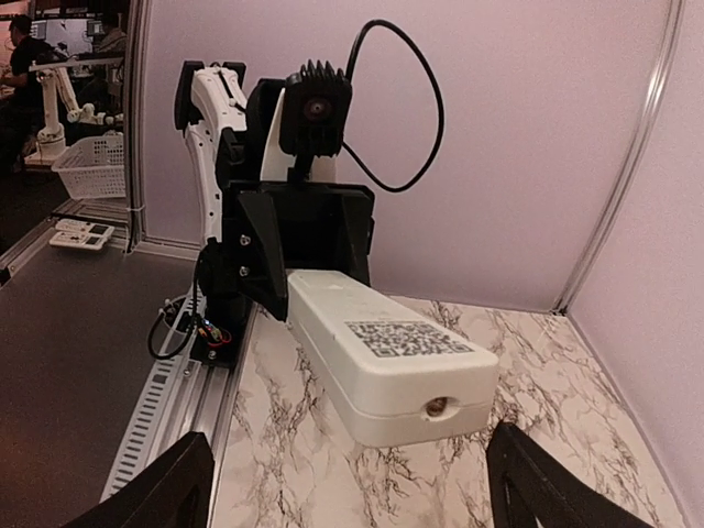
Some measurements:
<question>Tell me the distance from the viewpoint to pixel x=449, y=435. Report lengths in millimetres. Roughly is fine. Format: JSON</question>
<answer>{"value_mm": 81}</answer>
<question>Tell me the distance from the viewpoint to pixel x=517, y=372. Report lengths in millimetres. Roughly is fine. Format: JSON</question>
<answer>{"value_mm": 610}</answer>
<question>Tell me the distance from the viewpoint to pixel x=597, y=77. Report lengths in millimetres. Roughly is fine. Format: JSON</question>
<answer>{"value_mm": 600}</answer>
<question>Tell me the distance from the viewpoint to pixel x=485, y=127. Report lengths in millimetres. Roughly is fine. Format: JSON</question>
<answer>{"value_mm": 655}</answer>
